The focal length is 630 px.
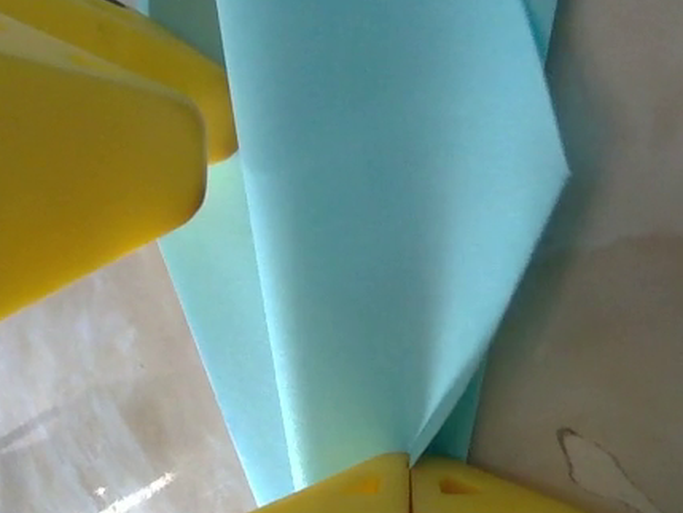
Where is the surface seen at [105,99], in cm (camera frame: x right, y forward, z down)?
(-2.5, 7.1, -1.7)

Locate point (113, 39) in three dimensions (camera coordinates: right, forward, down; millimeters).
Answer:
(-37, 107, -36)

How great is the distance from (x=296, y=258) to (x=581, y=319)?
45mm

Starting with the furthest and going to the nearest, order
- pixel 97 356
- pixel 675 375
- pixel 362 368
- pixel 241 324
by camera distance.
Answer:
pixel 97 356, pixel 241 324, pixel 362 368, pixel 675 375

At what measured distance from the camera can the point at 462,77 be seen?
0.073 meters

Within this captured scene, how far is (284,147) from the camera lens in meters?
0.095

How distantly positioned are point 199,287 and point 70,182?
63mm

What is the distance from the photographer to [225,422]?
135 millimetres

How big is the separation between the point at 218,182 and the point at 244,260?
0.050ft

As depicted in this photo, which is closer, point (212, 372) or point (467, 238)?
point (467, 238)

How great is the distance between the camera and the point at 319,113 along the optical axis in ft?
0.292

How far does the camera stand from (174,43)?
11.1 cm

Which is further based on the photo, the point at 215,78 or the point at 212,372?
the point at 212,372

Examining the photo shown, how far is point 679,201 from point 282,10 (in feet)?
0.194

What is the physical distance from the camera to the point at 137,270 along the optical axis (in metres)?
0.157

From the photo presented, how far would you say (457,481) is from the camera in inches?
3.16

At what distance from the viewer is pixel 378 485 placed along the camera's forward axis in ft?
0.264

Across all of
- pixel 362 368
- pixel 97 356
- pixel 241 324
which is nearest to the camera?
pixel 362 368

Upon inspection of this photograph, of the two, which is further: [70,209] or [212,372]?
[212,372]

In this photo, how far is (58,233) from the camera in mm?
71

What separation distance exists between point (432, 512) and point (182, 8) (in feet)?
0.319

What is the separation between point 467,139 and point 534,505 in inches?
1.74

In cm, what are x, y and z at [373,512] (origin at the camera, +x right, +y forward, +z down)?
(0.4, 7.3, 3.0)
